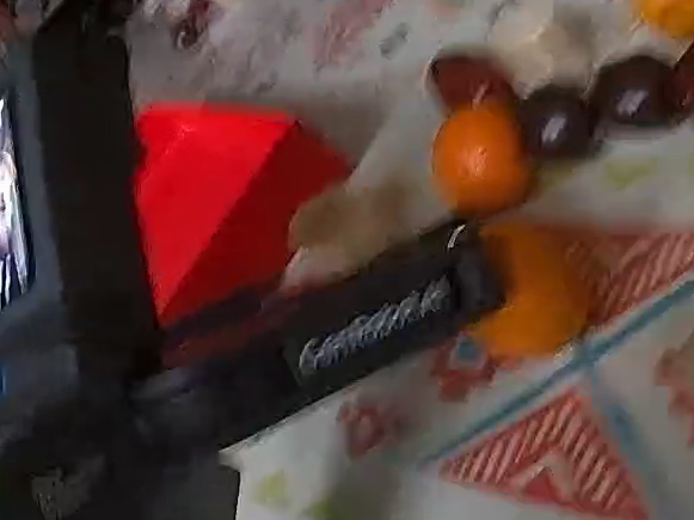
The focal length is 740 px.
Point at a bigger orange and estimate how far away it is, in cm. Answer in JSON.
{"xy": [550, 303], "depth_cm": 17.0}
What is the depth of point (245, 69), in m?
0.466
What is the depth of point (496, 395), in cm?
19.9
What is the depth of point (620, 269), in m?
0.190
